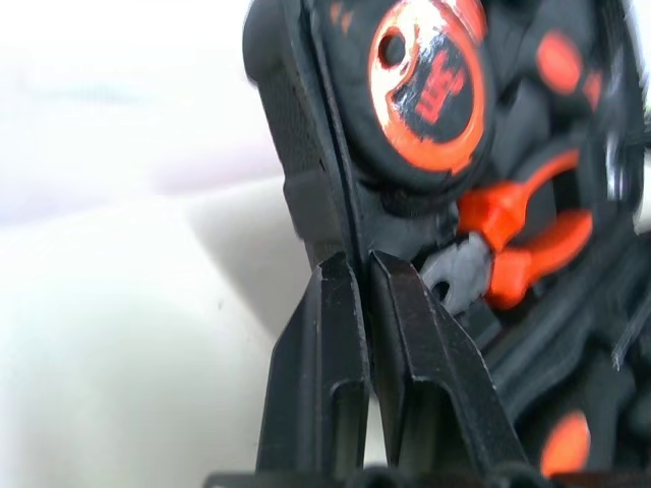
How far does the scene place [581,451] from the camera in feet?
0.42

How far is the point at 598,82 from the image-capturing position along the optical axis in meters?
0.17

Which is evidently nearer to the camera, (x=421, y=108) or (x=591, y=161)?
(x=421, y=108)

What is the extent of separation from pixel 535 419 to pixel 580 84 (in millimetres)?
130

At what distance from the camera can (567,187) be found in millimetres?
169

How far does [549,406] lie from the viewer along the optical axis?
0.13 m

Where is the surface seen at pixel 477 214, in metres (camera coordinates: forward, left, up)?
(0.131, -0.050, 0.010)

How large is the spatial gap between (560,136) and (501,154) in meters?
0.04

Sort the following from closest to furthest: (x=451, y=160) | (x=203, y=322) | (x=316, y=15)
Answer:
(x=316, y=15)
(x=451, y=160)
(x=203, y=322)

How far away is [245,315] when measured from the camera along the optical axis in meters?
0.17

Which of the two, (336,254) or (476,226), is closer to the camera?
(336,254)

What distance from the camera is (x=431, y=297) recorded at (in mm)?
73

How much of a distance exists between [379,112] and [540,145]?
0.09m

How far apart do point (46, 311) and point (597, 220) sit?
0.751 ft

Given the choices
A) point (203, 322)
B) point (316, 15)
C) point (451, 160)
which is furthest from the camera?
point (203, 322)

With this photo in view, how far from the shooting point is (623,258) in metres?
0.17

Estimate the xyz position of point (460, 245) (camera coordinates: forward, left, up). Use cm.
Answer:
(12.1, -4.1, -0.1)

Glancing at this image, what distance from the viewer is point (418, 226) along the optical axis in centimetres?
11.4

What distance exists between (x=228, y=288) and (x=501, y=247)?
11.1 cm

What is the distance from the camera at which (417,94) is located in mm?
101

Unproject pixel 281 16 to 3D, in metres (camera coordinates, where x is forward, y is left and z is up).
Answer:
(0.085, 0.009, 0.048)

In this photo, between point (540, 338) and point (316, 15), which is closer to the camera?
point (316, 15)

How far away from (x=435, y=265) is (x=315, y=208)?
0.04 meters
